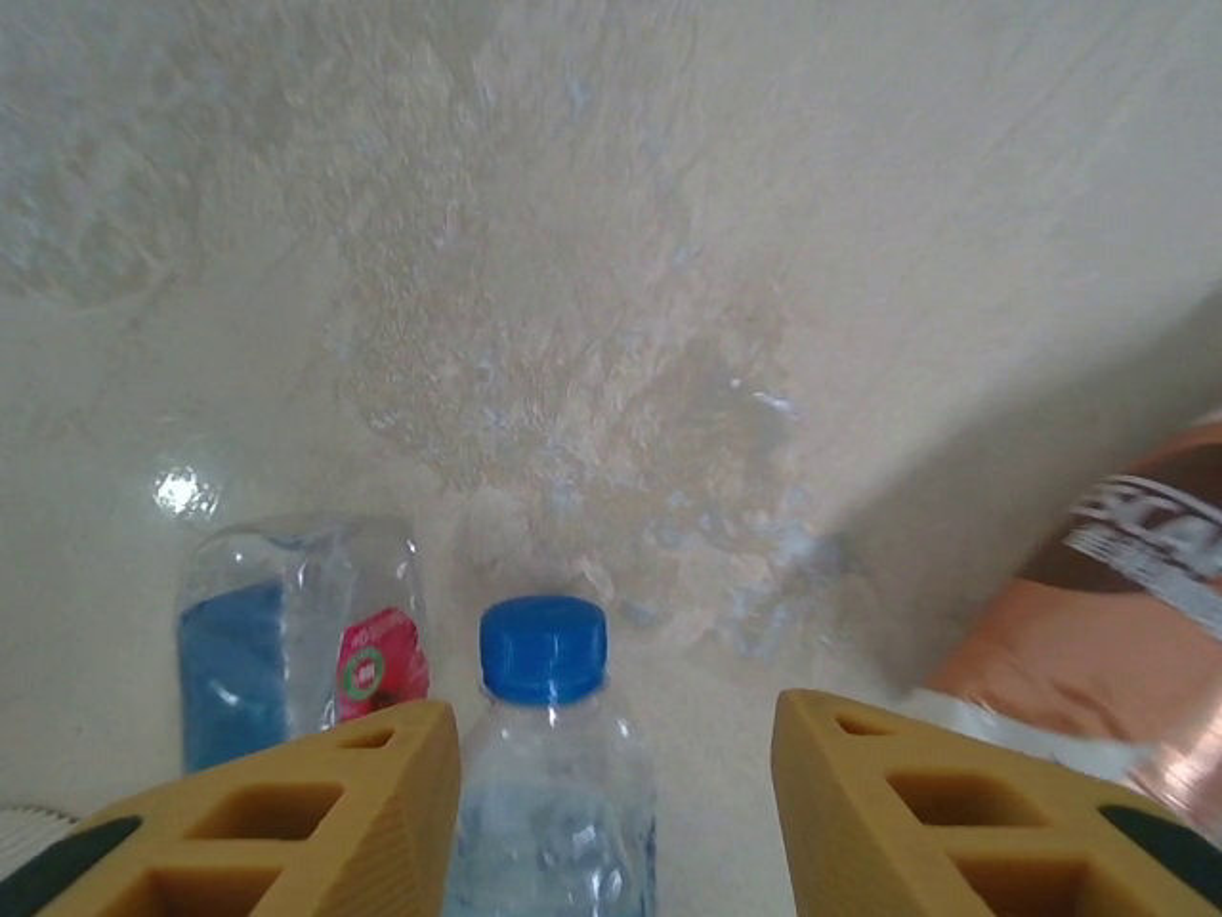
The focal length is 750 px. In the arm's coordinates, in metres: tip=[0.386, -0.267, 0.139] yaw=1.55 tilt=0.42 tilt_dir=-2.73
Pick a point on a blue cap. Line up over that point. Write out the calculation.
Blue cap: pixel (545, 652)
Going straight down, the gripper lands at: (684, 545)
Error right in the image ≈ -0.030 m
Error up in the image ≈ -0.020 m
Image right, in the arm's axes = (cos(yaw), sin(yaw)) = (cos(1.55), sin(1.55)) = (0.021, 1.000)
Image up, in the arm's axes = (-sin(yaw), cos(yaw)) = (-1.000, 0.021)
Move = error right × image right + error up × image up = -0.030 × (0.021, 1.000) + (-0.020) × (-1.000, 0.021) = (0.019, -0.030) m
Target = tip + move = (0.386, -0.267) + (0.019, -0.030) = (0.405, -0.297) m
Length of the move = √(0.019² + (-0.030)²) = 0.036 m
Already lined up (within 0.02 m)? 0.036 ≥ 0.02, so no
